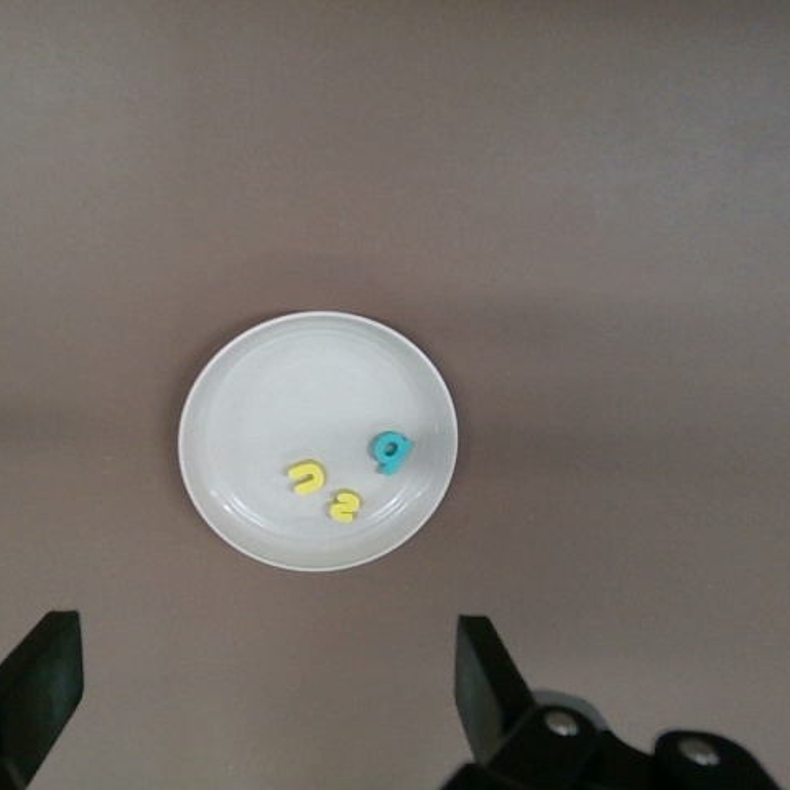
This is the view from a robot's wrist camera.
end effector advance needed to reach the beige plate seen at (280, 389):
30 centimetres
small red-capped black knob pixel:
no small red-capped black knob visible
